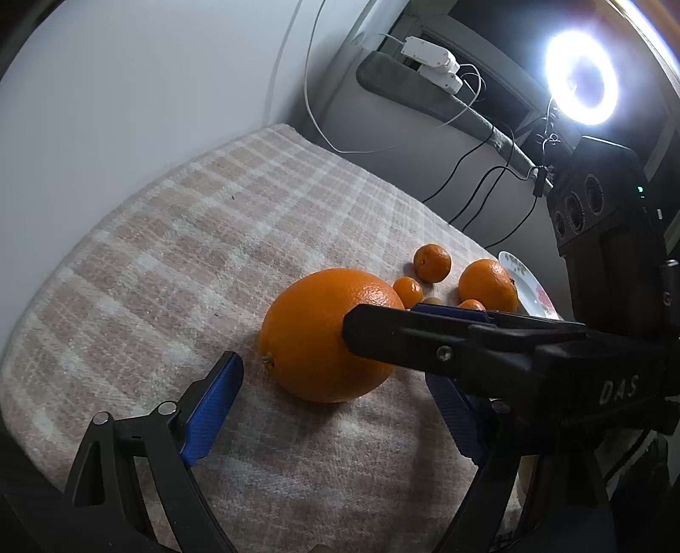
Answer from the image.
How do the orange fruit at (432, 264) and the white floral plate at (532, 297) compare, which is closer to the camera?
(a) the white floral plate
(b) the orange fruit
b
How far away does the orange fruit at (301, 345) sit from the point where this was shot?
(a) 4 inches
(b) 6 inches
a
